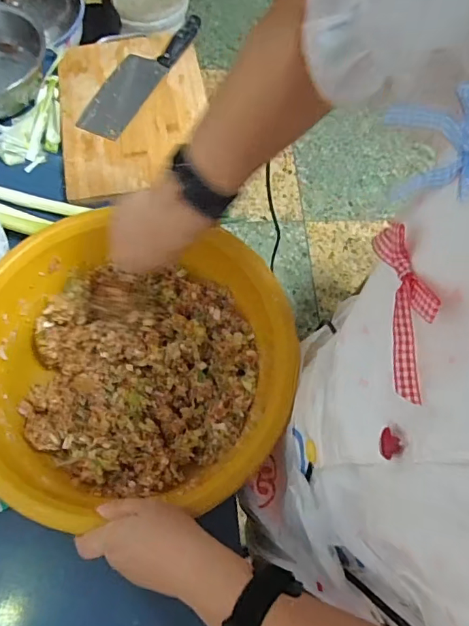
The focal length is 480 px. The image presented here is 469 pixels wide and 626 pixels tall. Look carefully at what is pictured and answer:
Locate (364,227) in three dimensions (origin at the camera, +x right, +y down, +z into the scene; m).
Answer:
(0.410, -0.275, 1.610)

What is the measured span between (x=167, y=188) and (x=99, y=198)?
0.32m

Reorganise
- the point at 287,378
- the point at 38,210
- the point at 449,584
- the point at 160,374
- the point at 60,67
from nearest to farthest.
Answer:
1. the point at 449,584
2. the point at 287,378
3. the point at 160,374
4. the point at 38,210
5. the point at 60,67

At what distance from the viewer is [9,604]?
0.50 m

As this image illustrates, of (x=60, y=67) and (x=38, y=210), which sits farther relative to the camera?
(x=60, y=67)

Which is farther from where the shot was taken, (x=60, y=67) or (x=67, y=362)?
(x=60, y=67)

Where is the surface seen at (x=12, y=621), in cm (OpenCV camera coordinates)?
(-23.8, 33.0, 49.0)

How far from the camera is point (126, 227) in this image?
43.1 cm

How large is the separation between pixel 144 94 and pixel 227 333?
1.514 feet

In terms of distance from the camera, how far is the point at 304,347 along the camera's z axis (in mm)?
506

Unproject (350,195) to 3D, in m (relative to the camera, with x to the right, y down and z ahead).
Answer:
(0.377, -0.388, 1.657)

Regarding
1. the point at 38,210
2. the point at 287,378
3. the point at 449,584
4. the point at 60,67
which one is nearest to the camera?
the point at 449,584

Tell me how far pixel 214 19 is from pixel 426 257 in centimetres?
213.0

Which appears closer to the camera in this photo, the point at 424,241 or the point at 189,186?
the point at 424,241

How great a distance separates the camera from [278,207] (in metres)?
1.62

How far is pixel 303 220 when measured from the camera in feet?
5.29

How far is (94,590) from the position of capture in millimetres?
534

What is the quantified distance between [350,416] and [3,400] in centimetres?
39.3

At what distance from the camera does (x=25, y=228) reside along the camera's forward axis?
662 millimetres

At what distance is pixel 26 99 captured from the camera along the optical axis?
2.473ft

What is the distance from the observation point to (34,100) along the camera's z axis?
0.78 m

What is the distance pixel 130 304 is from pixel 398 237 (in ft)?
1.29

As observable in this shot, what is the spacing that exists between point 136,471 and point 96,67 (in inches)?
26.66
